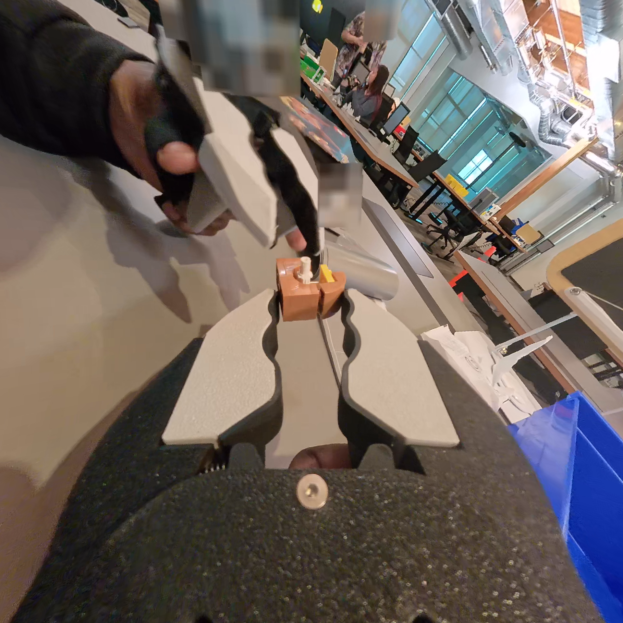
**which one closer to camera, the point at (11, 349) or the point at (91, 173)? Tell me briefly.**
The point at (11, 349), by the look of it.

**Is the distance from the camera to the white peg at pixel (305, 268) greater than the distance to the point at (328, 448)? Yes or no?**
No.

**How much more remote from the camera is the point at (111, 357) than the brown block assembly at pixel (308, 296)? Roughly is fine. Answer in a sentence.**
The point at (111, 357) is farther by 4 cm.

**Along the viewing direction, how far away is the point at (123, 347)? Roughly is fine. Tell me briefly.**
Roughly 16 cm.

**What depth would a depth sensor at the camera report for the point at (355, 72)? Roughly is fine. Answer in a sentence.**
The camera is 315 cm from the point at (355, 72).

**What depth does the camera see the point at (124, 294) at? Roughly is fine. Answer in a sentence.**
The point at (124, 294) sits about 18 cm away.

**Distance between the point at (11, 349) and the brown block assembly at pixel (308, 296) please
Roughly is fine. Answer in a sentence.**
My estimate is 15 cm.

